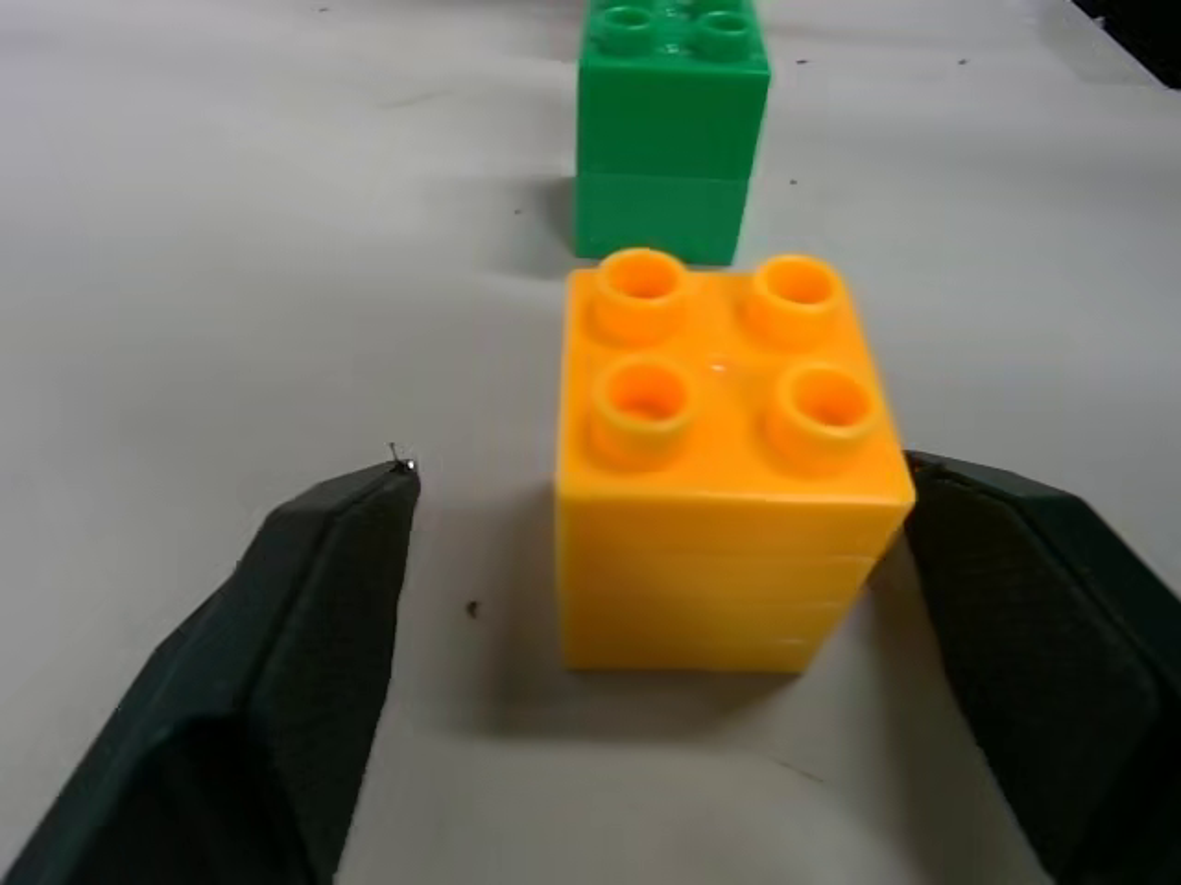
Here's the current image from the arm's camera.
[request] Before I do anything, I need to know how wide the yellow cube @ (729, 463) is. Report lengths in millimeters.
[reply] about 32 mm
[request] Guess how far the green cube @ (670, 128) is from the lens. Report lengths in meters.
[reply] about 0.122 m
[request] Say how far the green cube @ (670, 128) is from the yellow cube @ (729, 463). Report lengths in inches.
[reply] about 3.1 in
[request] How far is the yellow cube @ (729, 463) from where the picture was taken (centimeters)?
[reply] about 6.7 cm
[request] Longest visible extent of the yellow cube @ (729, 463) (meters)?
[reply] about 0.047 m
